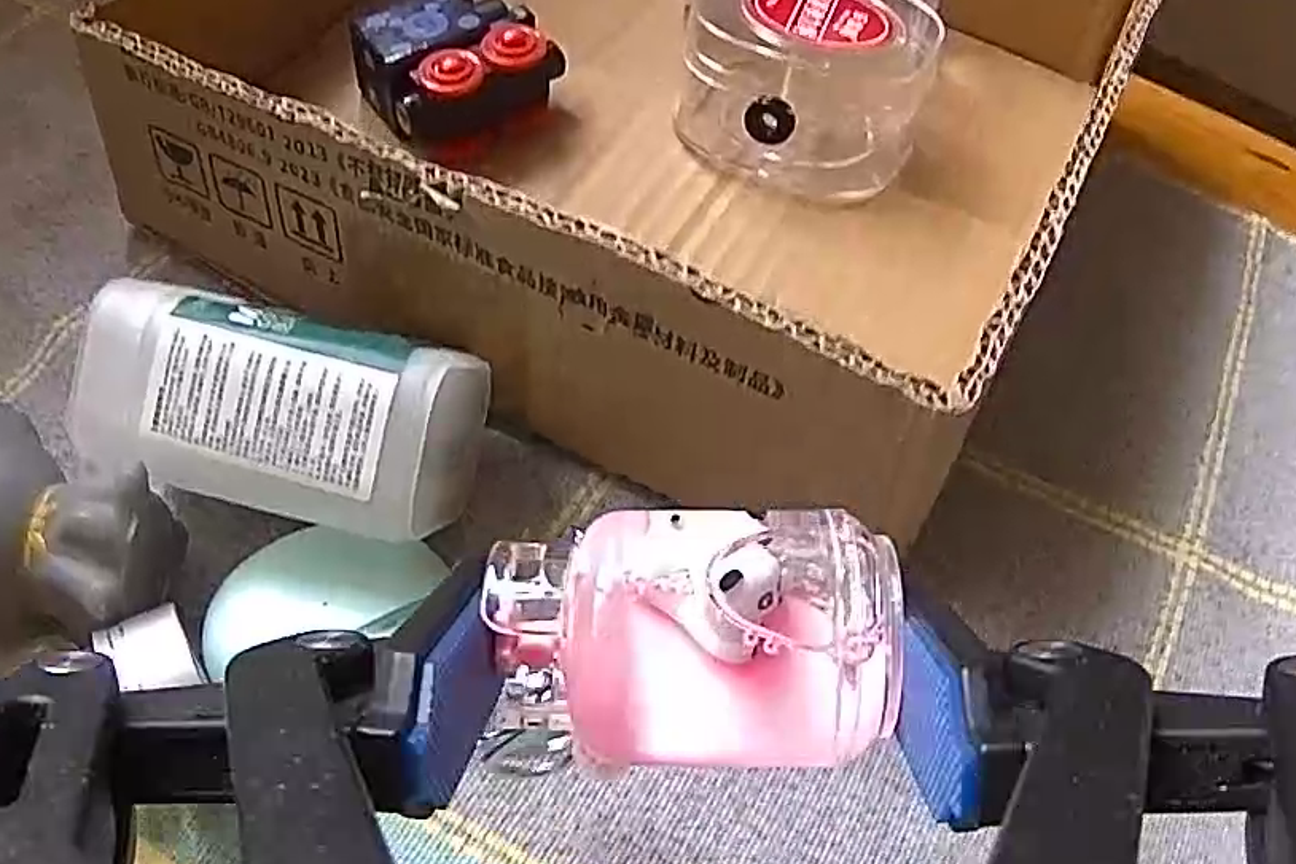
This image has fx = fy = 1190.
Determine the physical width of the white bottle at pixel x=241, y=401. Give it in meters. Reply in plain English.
The width of the white bottle at pixel x=241, y=401 is 0.042 meters.

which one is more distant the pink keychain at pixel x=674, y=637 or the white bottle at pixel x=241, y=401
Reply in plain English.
Between the pink keychain at pixel x=674, y=637 and the white bottle at pixel x=241, y=401, the greater distance from the camera belongs to the white bottle.

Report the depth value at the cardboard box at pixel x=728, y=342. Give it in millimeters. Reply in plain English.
From the viewpoint of this photo, the cardboard box at pixel x=728, y=342 is 241 millimeters away.

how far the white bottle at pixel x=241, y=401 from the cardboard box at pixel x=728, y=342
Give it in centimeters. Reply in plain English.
The real-world distance between the white bottle at pixel x=241, y=401 and the cardboard box at pixel x=728, y=342 is approximately 10.2 centimeters.

